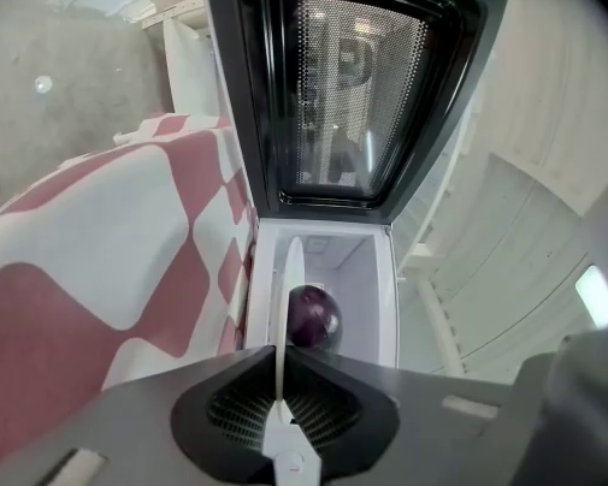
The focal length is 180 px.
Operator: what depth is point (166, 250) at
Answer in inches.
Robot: 3.9 in
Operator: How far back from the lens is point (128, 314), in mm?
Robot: 63 mm
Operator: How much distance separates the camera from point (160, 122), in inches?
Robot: 11.3 in
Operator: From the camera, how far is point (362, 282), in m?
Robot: 0.346 m
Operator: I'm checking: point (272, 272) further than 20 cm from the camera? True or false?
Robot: True
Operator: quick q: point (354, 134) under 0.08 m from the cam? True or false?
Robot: False
